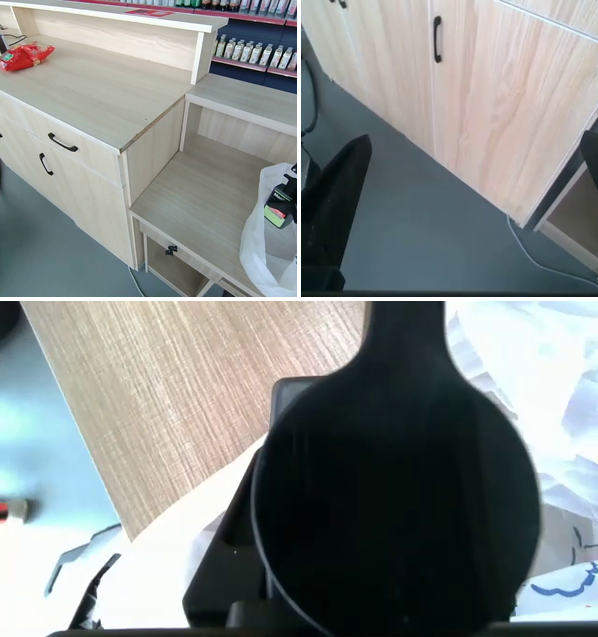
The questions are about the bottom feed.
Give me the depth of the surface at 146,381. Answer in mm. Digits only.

273

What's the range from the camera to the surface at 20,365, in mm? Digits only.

1083

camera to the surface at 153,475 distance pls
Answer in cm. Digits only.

26.8

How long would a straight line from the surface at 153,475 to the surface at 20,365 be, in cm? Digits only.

124.3

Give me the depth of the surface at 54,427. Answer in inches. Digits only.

41.8

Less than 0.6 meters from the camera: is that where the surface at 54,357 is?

yep

